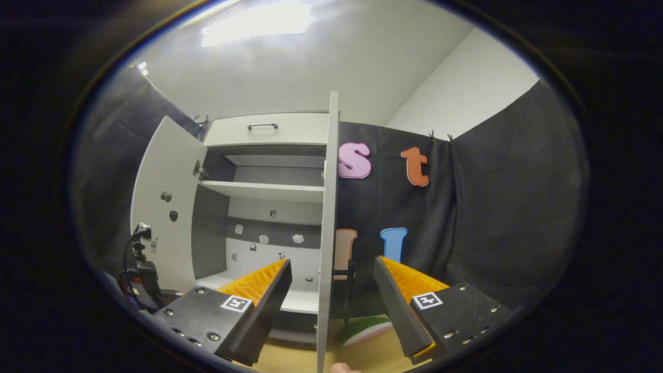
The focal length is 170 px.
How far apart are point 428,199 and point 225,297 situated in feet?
3.183

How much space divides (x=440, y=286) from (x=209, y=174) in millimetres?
743

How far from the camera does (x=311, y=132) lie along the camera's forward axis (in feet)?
1.728

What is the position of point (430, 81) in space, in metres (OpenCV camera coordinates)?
(0.928, -1.127, 1.084)

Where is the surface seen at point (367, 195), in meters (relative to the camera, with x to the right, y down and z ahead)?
(0.180, 0.050, 0.826)

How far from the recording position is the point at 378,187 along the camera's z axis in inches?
32.92

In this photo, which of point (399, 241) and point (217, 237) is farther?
point (399, 241)

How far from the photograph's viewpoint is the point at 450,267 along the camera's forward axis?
69.1 cm

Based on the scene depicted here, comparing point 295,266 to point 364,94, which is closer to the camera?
point 295,266

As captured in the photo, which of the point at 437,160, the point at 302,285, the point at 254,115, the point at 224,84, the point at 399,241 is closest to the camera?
the point at 254,115

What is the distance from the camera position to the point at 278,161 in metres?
0.682

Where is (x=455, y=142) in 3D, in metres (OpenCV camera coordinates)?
(0.819, -0.336, 0.859)

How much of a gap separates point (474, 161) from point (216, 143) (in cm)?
127.1

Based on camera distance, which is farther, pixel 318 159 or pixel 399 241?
pixel 399 241

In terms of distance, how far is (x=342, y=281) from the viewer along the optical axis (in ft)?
2.355

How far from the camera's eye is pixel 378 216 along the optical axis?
0.799 meters

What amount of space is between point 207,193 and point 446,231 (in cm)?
119.7

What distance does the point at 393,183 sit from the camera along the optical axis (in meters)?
0.842

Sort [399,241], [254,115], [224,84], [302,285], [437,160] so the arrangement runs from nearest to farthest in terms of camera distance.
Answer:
[254,115]
[302,285]
[399,241]
[437,160]
[224,84]

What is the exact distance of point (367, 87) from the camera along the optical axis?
4.583ft

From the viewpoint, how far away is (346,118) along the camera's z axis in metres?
1.944

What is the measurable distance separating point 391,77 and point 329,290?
5.828 ft

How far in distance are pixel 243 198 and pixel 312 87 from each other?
1.379m
